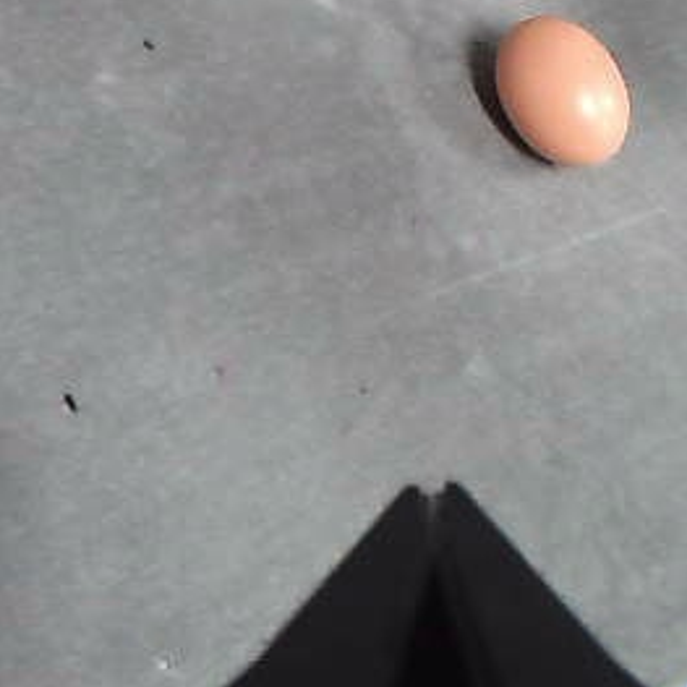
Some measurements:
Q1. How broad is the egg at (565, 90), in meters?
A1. I'd say 0.05 meters.

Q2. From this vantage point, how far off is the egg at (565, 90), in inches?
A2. Approximately 17 inches.

